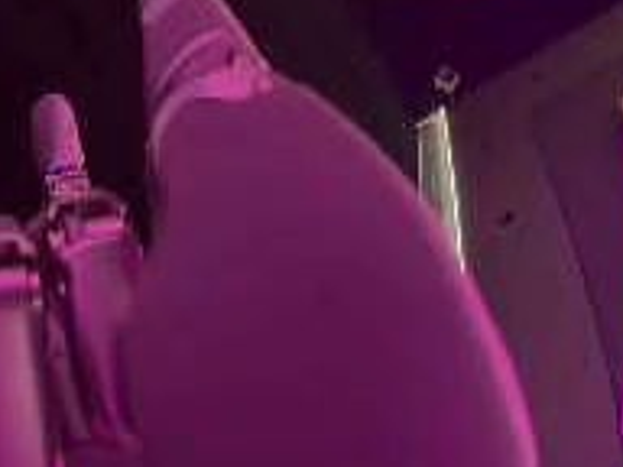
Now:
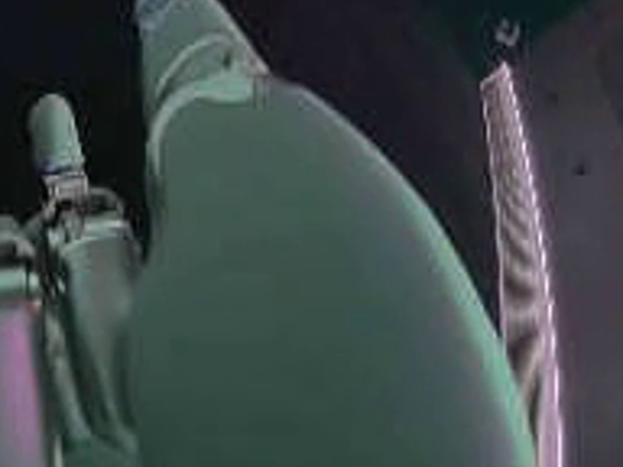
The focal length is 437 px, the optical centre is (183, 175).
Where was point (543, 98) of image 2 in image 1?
[476, 147]
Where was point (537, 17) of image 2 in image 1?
[477, 68]
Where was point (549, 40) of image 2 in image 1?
[487, 92]
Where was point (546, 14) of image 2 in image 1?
[486, 66]
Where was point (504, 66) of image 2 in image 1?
[441, 111]
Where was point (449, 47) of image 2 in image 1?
[387, 87]
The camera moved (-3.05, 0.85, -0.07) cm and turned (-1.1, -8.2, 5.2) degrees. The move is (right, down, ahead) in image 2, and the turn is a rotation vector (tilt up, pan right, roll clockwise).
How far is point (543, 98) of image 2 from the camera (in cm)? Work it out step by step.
Same point in image 1: (476, 147)
Lens distortion: too large to triangulate
Estimated depth ~ 187.2 cm
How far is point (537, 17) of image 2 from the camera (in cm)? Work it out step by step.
Same point in image 1: (477, 68)
Lens distortion: too large to triangulate
Estimated depth ~ 202.0 cm
